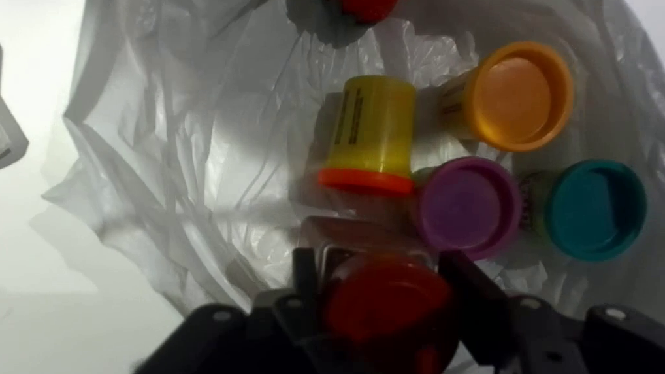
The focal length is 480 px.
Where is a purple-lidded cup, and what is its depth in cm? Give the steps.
Pixel: (468, 206)
Opposite edges: (418, 193), (518, 219)
Apparent size = √((518 - 418)² + (219 - 193)²) = 103 px
Physical size ≈ 5.1 cm
Distance from the camera = focal length × physical size / apparent size = 480 × 5.1 / 103 = 23.8 cm
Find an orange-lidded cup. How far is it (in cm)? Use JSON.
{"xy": [519, 99], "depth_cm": 23.3}
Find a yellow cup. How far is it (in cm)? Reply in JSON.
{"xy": [373, 123], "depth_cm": 23.9}
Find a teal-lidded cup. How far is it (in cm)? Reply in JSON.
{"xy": [594, 210], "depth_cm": 24.7}
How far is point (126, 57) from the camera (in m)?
0.21
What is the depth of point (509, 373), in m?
0.10
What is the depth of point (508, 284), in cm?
29.6
